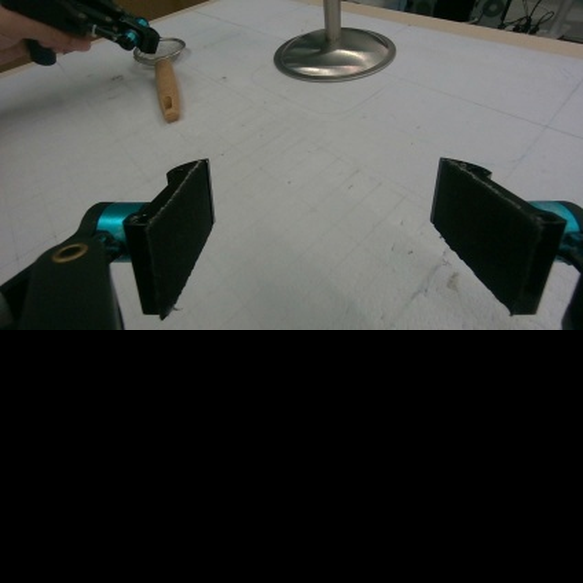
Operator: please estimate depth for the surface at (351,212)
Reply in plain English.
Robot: The z-distance from the camera to the surface at (351,212) is 7.7 inches.
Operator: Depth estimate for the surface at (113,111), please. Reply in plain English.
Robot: The camera's distance to the surface at (113,111) comes out to 13.1 inches.
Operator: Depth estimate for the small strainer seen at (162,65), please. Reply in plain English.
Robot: From where the picture was taken, the small strainer seen at (162,65) is about 14.5 inches away.
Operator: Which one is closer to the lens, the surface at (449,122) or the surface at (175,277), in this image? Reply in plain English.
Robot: Of the surface at (449,122) and the surface at (175,277), the shallower in depth is the surface at (175,277).
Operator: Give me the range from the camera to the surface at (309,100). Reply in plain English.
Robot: Relative to the camera, the surface at (309,100) sits at a depth of 11.8 inches.
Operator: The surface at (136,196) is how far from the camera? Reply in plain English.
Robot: The estimated depth of the surface at (136,196) from the camera is 9.1 inches.
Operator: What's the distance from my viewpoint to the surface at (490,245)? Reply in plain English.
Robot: The surface at (490,245) is at a depth of 3.1 inches.
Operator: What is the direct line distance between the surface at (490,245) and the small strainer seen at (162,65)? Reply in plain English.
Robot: The distance from the surface at (490,245) to the small strainer seen at (162,65) is 15.2 inches.
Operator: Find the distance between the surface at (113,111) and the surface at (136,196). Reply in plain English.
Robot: From the surface at (113,111) to the surface at (136,196) it is 6.1 inches.
